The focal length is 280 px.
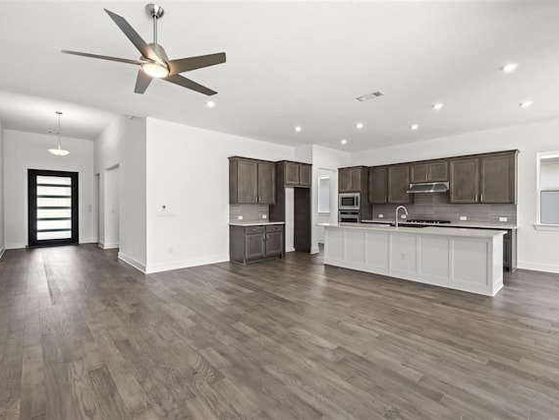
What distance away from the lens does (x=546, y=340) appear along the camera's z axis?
8.42ft

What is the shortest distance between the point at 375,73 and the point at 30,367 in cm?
441

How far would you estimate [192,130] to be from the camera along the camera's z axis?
5.97m

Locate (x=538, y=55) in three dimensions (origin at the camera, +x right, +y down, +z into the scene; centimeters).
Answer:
(278, -165, 294)

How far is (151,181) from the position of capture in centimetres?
543

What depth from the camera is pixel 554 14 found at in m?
2.31

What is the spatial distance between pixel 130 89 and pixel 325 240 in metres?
4.32

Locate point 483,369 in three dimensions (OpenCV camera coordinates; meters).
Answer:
(1.59, 1.24, 2.15)

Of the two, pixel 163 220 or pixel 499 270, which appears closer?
pixel 499 270

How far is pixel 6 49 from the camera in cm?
301

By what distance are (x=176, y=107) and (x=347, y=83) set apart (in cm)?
284

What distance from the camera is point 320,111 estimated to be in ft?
16.0

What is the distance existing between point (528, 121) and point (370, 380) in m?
6.03

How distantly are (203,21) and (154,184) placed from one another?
11.8 feet

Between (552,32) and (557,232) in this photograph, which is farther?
(557,232)

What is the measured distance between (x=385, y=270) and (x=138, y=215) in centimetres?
485

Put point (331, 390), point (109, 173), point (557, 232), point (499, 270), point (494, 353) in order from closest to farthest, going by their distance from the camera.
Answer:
point (331, 390)
point (494, 353)
point (499, 270)
point (557, 232)
point (109, 173)

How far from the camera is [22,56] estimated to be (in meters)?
3.14

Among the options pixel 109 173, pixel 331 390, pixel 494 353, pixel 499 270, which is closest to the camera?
pixel 331 390

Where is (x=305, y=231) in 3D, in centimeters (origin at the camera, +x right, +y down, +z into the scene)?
(69, 58, 755)

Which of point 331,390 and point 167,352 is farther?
point 167,352

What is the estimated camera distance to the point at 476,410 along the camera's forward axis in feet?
5.64

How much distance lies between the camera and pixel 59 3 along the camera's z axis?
7.59 ft
